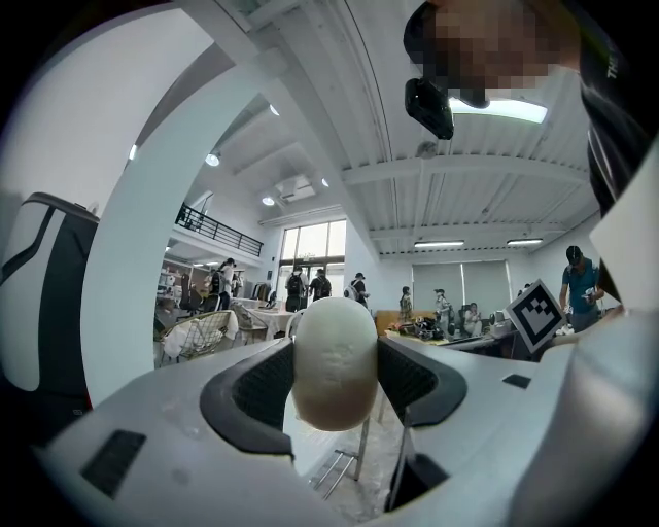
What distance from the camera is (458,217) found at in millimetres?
2578

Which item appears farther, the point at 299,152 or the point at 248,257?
the point at 248,257

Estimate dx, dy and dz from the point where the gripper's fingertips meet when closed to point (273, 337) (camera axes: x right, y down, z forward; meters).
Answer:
(-0.688, 0.815, 1.546)

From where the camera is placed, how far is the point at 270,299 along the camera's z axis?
5.84m

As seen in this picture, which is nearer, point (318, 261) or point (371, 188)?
point (371, 188)

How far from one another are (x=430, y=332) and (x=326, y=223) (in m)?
5.86

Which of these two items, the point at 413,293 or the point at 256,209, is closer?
the point at 413,293

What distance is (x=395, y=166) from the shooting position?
5.373 ft

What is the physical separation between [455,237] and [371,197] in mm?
2319

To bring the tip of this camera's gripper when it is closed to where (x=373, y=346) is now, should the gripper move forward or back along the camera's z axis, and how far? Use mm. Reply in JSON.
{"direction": "back", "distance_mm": 20}

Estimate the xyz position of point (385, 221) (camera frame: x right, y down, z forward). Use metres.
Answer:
(1.137, -0.869, 3.131)

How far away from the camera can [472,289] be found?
13.121ft

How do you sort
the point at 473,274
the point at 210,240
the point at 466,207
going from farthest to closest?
1. the point at 210,240
2. the point at 473,274
3. the point at 466,207

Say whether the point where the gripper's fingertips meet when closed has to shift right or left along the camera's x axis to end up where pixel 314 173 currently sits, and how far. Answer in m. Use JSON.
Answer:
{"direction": "left", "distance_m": 0.648}

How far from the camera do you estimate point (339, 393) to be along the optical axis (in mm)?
82

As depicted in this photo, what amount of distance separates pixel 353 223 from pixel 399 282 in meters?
3.00

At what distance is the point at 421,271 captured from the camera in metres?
4.76

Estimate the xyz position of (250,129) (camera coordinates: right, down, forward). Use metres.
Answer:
(-2.518, -4.175, 3.630)

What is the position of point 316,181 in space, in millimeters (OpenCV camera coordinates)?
(-582, -3154, 5615)

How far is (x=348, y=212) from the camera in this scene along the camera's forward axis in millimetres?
2494

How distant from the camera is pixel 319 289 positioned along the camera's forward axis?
3.34 metres

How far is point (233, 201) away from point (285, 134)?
134.13 inches

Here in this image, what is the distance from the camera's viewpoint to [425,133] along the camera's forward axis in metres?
1.19

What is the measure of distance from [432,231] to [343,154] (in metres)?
2.58

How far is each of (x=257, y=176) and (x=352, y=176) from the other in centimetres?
545.0

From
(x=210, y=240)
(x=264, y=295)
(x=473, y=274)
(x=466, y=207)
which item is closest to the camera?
(x=466, y=207)

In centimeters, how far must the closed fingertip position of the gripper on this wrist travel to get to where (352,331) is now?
2.6
